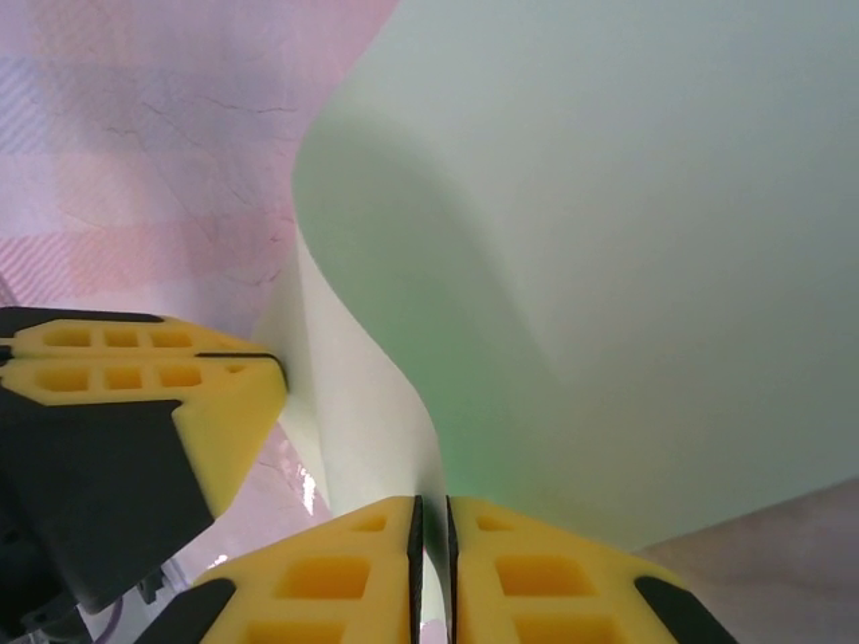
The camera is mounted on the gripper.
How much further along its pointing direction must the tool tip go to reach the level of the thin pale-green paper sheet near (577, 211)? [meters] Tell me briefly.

About 0.010 metres, forward only.

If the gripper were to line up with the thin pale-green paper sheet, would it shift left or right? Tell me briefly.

right

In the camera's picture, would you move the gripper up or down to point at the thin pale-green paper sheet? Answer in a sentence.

Camera frame says up.

